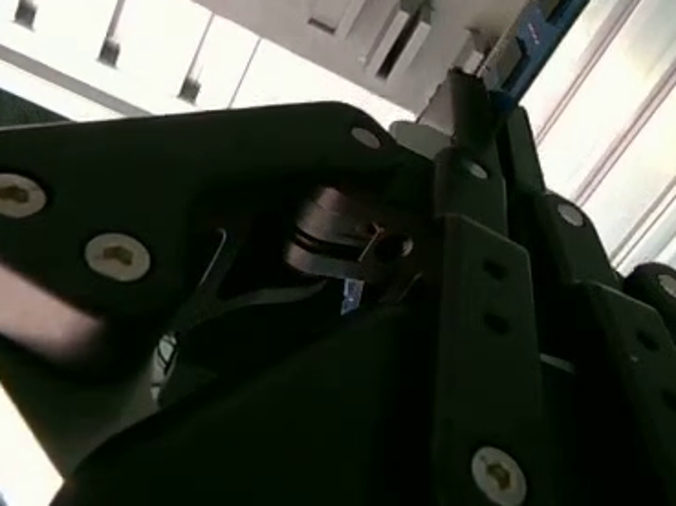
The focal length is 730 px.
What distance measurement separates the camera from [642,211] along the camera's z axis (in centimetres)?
36.3

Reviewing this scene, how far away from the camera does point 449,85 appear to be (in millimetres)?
154

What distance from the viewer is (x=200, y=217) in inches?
3.68

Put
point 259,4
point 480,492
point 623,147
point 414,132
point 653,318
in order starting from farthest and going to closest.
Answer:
point 623,147 → point 259,4 → point 414,132 → point 653,318 → point 480,492

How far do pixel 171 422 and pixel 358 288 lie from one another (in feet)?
0.173

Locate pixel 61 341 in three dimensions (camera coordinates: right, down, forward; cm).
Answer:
(-2.6, 0.8, 7.5)

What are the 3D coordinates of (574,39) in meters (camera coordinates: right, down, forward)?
(0.108, -0.097, 0.315)

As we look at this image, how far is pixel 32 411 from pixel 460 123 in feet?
0.315

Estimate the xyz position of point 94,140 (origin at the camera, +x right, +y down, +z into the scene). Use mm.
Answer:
(-30, -14, 92)

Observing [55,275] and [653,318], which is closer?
[55,275]

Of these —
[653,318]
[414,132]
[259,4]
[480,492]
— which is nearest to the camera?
[480,492]

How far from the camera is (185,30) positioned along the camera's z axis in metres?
0.337

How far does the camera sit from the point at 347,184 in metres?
0.111

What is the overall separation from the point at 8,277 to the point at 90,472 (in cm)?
2.2

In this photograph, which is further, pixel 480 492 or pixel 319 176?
pixel 319 176

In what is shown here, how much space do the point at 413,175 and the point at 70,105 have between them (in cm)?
28.7

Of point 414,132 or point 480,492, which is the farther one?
point 414,132

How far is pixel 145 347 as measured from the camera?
0.078 meters

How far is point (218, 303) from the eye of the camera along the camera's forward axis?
10.7cm

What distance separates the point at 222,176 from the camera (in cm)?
9.6

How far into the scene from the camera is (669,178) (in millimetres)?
349

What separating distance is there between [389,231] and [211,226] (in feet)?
0.090

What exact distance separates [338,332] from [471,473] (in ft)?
0.079
